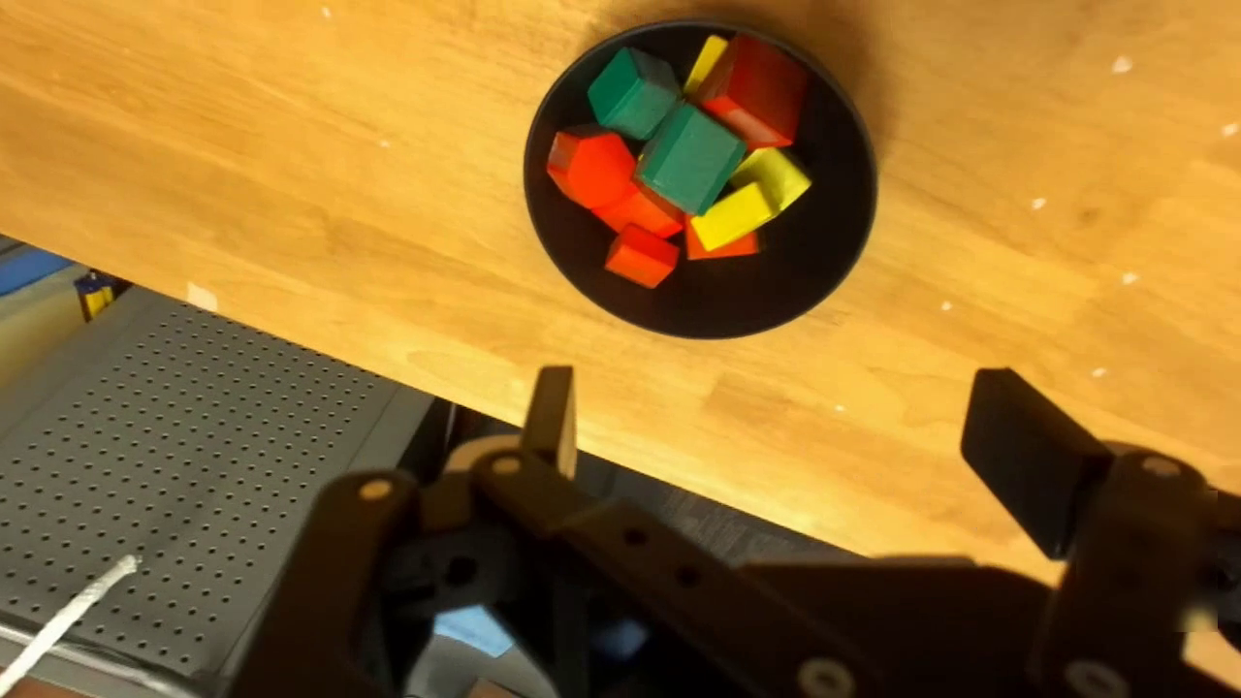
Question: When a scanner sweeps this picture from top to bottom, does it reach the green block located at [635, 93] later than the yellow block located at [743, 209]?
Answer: no

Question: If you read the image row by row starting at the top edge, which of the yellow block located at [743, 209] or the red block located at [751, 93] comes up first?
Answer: the red block

